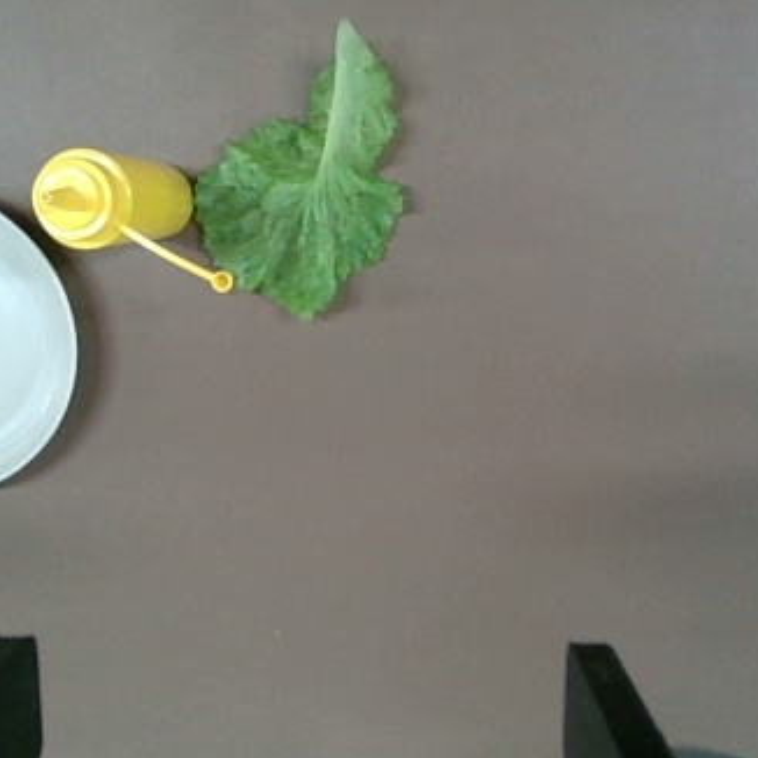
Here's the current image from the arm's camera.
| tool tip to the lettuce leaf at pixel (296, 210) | 16 in |
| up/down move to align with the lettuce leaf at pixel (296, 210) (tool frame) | Up by 4 in |
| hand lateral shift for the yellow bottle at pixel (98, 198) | Left by 4 in |
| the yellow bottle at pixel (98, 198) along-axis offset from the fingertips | 10 in |
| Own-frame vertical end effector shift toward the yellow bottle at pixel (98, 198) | Up |
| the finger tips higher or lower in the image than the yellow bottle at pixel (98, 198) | Lower |
